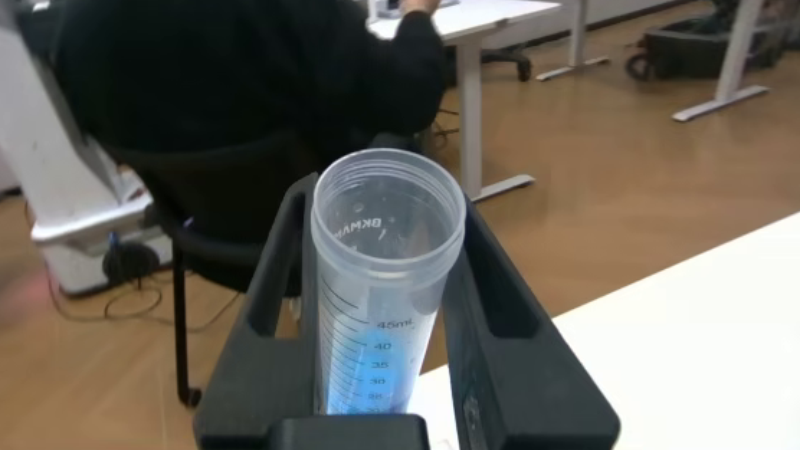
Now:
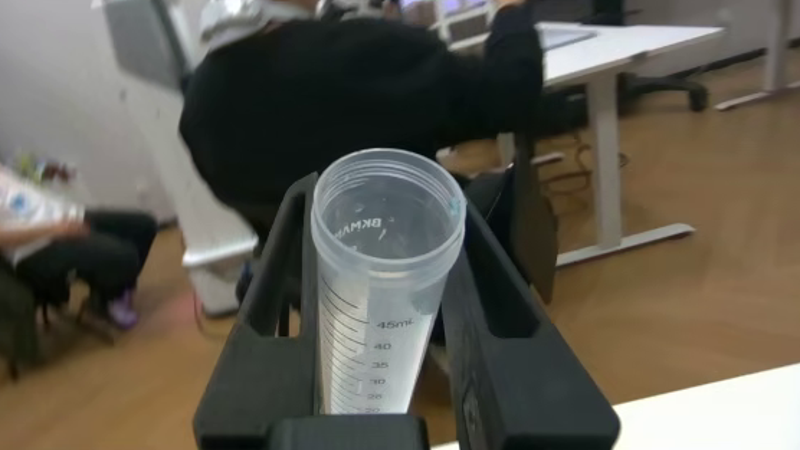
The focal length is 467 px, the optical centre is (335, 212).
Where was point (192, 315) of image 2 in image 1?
[47, 298]
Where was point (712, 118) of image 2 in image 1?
[534, 87]
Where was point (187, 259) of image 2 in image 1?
[38, 233]
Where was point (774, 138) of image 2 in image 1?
[580, 104]
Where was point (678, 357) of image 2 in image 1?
[534, 285]
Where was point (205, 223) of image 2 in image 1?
[59, 190]
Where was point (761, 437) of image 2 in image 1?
[711, 312]
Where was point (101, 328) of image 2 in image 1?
out of view
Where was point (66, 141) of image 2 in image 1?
out of view
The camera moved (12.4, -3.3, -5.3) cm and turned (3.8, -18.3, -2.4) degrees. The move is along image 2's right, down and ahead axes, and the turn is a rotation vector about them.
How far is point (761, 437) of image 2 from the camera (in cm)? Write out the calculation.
In image 1: (711, 312)
Lens distortion: small
Corrected for the turn = (711, 312) rotated by (-3.8, 18.3, 2.4) degrees = (1065, 424)
Shift in x = 1065 - 761 = 304 px
Pixels from centre = 1065 - 335 = 730 px
Depth = (focal length · move right - pixels from centre · move ahead) / shift = (467 · 12.4 - 730 · (-5.3)) / 304 = (5790.8 - (-3869)) / 304 = 9659.8 / 304 = 31.8 cm
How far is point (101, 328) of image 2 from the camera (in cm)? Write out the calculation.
In image 1: out of view, so can't triangulate
Depth ≈ 212.0 cm
